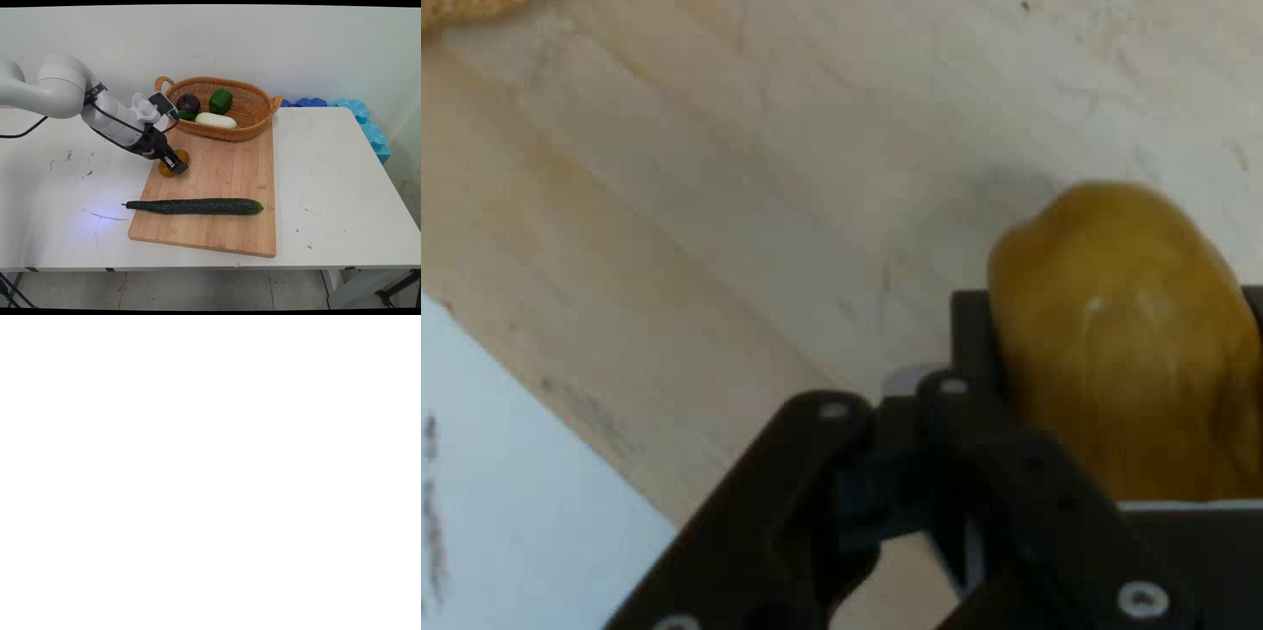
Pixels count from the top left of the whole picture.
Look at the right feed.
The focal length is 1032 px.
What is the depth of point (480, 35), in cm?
22.6
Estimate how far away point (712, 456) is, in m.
0.204
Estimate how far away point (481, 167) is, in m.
0.219
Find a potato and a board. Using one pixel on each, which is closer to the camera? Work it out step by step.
Potato: at (1128, 337), depth ≈ 15.6 cm
Board: at (916, 123), depth ≈ 22.0 cm
Comparison: 15.6 < 22.0
Closer to the camera: potato
